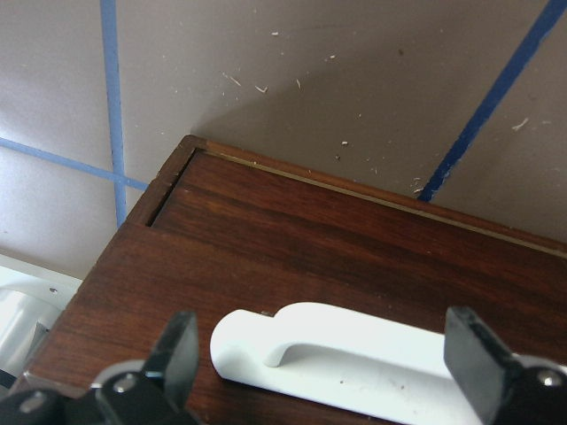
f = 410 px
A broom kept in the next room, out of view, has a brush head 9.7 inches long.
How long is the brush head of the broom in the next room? 9.7 inches
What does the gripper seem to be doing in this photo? It seems to be reaching for a white handle, perhaps to open or close something.
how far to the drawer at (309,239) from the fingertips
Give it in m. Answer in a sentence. The fingertips are 0.103 meters from the drawer at (309,239).
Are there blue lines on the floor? Yes, there are.
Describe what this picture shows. A gripper with dark fingers is held over a white handle on a dark brown wooden surface, with a greyish tiled floor marked by blue lines beyond it.
